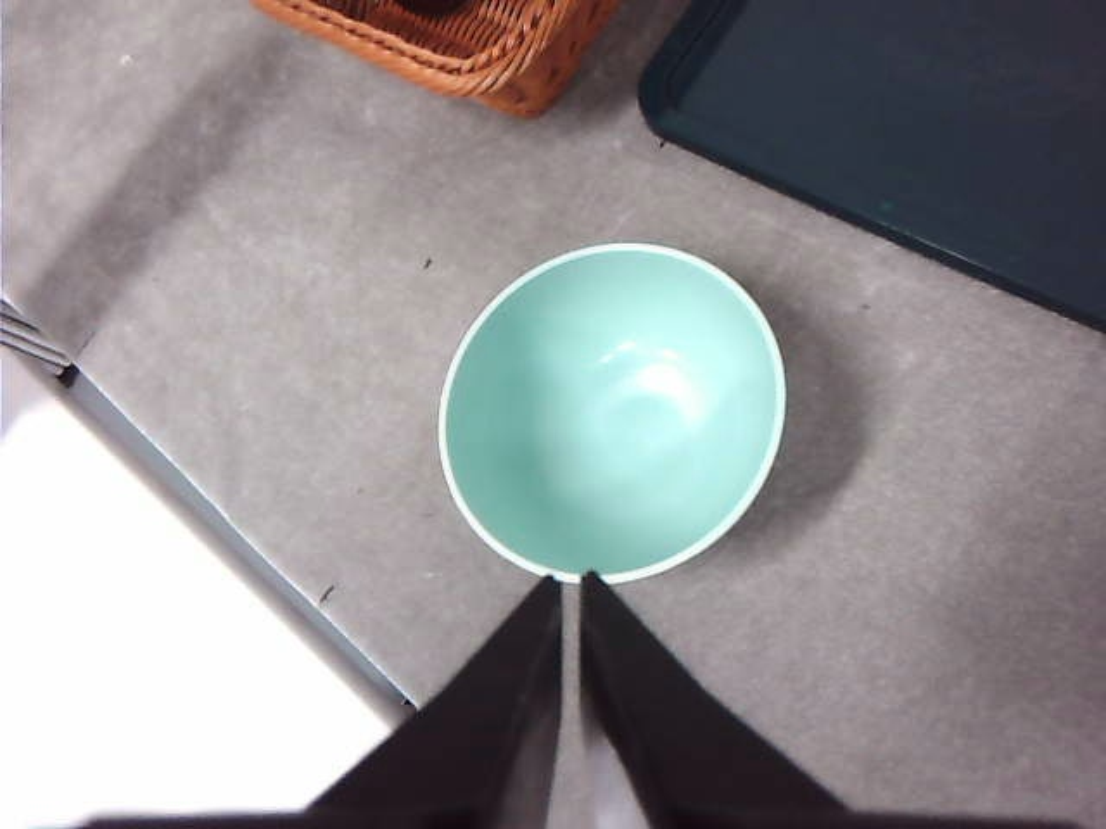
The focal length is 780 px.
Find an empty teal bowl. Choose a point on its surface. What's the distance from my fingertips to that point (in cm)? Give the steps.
Where the fingertips would meet: pixel (572, 599), depth ≈ 12.3 cm
Empty teal bowl: pixel (610, 408), depth ≈ 31.4 cm
Ahead = object depth - fingertip depth = 31.4 - 12.3 = 19.1 cm
Right of the fingertips ≈ 1.7 cm
Down from the fingertips ≈ -3.1 cm
Total distance = √(ahead² + right² + down²) = √(19.1² + 1.7² + (-3.1)²) = 19.4 cm
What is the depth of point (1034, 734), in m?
0.24
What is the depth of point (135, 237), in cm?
45.0
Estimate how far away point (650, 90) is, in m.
0.35
